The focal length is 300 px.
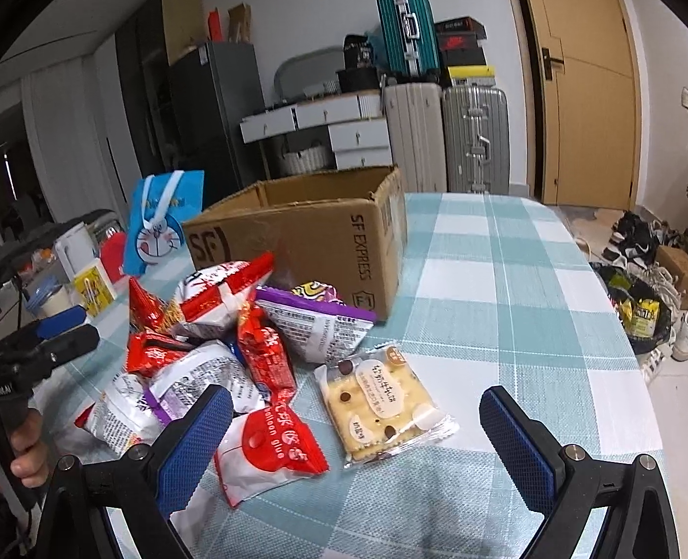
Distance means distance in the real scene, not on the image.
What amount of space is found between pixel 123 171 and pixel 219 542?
3683 mm

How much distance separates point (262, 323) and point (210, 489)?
131mm

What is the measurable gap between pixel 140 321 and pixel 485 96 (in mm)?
1832

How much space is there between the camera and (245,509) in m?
0.15

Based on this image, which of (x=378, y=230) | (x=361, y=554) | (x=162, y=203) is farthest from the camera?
(x=162, y=203)

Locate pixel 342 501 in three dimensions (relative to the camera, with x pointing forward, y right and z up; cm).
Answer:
(14.7, -0.2, -13.5)

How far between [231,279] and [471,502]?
24.1 centimetres

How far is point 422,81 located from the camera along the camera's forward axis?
58.92 inches

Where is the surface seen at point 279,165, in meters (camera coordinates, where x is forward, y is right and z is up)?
(2.175, -0.498, 0.881)

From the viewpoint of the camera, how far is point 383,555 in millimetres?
112

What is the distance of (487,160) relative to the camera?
61.31 inches

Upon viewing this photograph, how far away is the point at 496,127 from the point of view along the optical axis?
1.42 m

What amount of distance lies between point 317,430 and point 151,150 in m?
3.21

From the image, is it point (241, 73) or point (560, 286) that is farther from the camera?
point (241, 73)

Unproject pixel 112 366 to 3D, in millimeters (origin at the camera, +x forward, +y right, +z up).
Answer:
(300, -310, -106)

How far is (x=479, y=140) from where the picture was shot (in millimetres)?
1508

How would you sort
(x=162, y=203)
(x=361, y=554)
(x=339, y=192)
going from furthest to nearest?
(x=162, y=203)
(x=339, y=192)
(x=361, y=554)

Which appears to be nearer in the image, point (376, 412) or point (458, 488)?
point (458, 488)

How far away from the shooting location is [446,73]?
1460 mm

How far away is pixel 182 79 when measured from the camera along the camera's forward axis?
180.5 cm

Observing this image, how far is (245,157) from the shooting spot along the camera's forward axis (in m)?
2.15

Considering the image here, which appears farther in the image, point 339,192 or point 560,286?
point 339,192

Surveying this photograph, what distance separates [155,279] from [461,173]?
1714 millimetres
